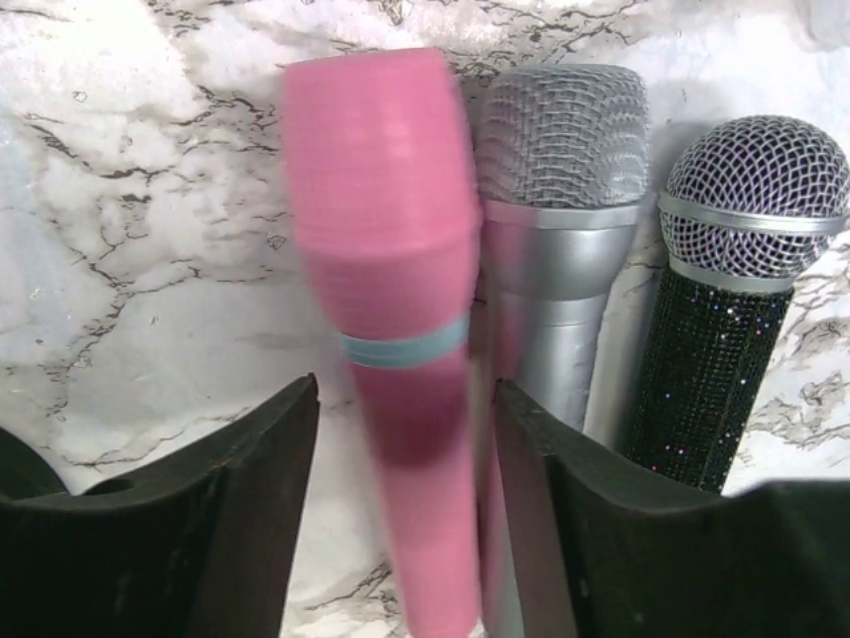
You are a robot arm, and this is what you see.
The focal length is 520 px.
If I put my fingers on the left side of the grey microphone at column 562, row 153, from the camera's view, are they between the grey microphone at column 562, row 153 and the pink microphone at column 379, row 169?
yes
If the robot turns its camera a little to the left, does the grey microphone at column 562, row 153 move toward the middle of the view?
no
